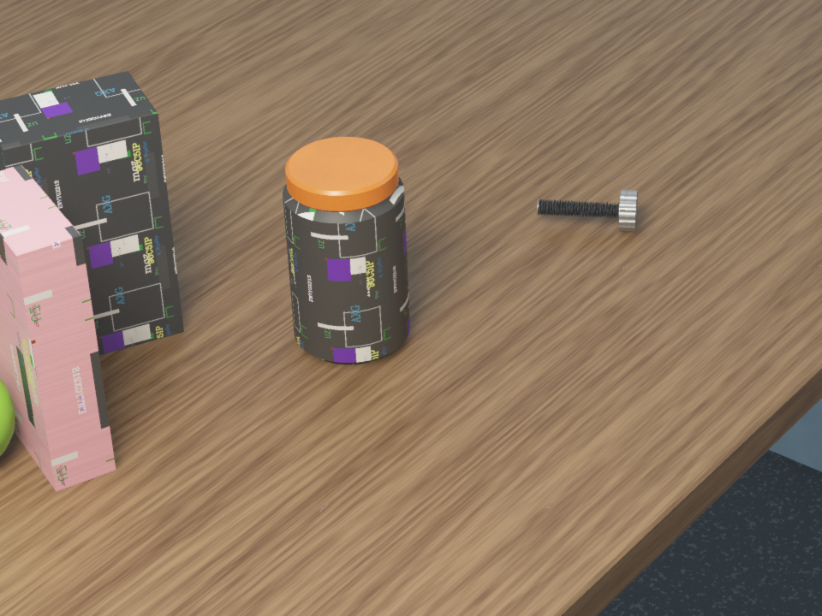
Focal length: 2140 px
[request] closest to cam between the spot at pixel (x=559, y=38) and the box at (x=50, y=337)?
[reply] the box at (x=50, y=337)
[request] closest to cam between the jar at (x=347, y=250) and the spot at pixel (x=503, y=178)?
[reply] the jar at (x=347, y=250)
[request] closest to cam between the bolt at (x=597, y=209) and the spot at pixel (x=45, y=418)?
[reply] the spot at pixel (x=45, y=418)
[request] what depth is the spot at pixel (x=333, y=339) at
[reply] 1.35 m
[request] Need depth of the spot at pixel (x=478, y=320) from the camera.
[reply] 1.40 m
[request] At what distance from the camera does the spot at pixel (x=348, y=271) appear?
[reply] 1.32 m
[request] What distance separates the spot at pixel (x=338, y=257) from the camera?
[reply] 1.31 m
